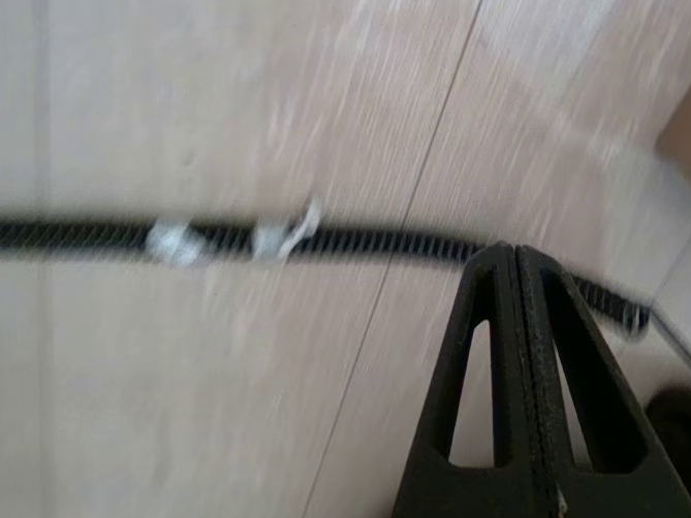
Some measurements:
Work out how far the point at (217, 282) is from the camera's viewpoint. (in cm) ~45 cm
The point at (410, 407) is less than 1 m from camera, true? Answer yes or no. yes
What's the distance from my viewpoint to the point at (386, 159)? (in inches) ~16 in
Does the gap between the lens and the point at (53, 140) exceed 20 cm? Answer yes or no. yes
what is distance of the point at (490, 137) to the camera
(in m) ~0.40 m
